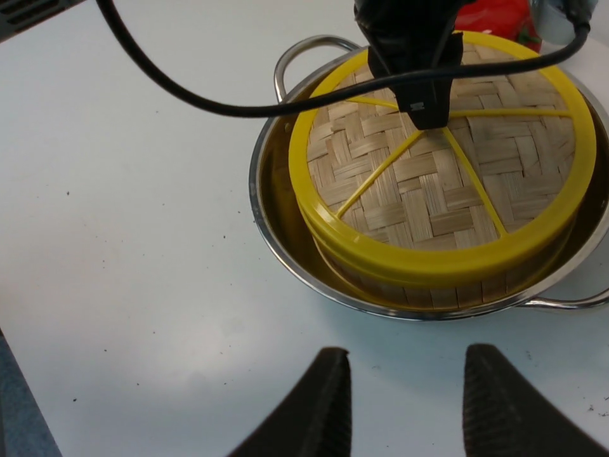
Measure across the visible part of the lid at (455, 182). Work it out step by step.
Actual size: about 20.8 cm
Opposite edges: (299, 204), (593, 164)
Apparent size = sqrt((593 - 299)^2 + (204 - 164)^2) = 297 px
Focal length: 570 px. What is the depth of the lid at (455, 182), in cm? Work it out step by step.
Depth = focal length * actual size / apparent size = 570 * 20.8 / 297 = 39.9 cm
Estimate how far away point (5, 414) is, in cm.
46.4
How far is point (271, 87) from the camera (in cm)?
62.3
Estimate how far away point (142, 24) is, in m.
0.711
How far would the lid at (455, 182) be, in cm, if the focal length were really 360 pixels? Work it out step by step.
Depth = focal length * actual size / apparent size = 360 * 20.8 / 297 = 25.2 cm
